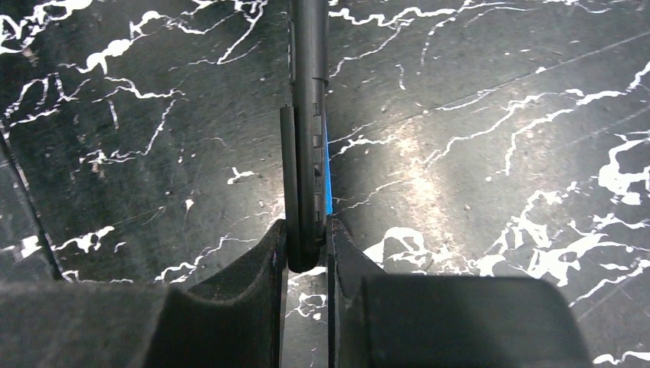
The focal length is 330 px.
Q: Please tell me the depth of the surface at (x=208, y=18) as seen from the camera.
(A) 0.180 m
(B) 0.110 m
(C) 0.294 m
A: A
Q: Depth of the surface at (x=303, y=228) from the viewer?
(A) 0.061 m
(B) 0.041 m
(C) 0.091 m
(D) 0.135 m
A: D
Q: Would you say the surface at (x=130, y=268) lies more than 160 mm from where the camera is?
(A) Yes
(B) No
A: A
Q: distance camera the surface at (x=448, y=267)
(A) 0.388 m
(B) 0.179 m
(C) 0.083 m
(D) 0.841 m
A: B
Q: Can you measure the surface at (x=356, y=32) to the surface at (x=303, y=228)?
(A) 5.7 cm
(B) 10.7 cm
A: B
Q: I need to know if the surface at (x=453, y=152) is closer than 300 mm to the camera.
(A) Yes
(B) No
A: A
